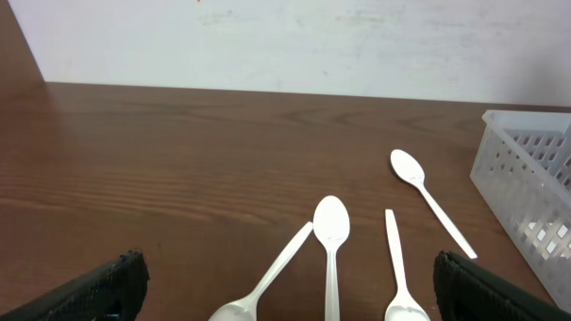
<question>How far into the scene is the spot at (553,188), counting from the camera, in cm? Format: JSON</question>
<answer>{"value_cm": 24.7}</answer>
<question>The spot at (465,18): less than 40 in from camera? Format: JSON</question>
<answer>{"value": true}</answer>
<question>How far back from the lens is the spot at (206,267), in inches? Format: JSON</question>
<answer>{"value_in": 11.1}</answer>
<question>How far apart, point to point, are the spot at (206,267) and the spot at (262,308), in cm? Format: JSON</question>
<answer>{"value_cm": 6.7}</answer>
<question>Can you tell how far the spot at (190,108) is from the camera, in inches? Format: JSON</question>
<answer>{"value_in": 21.8}</answer>
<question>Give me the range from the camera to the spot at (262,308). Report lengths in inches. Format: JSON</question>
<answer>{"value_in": 9.9}</answer>
